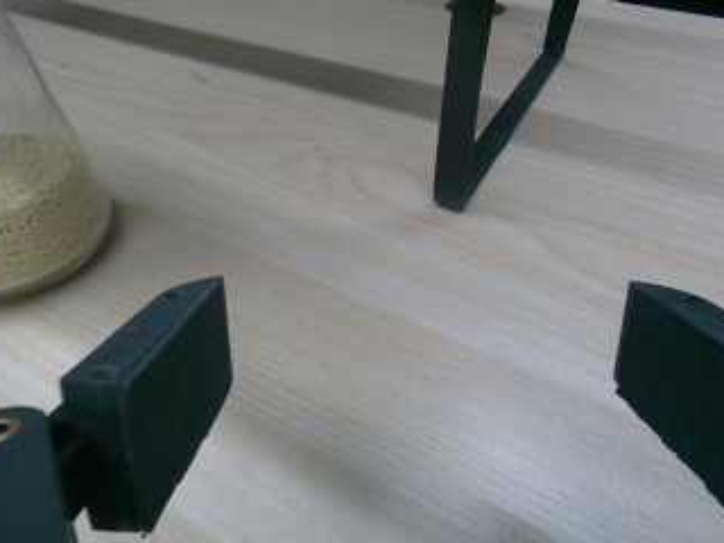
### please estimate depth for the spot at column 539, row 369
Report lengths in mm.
about 104 mm

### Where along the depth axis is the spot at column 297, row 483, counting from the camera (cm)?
about 8.7 cm

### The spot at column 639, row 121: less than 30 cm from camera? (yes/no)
yes

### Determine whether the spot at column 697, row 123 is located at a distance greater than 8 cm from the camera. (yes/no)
yes

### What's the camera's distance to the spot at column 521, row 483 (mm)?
about 87 mm

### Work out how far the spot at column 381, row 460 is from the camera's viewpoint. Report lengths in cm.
about 9.0 cm

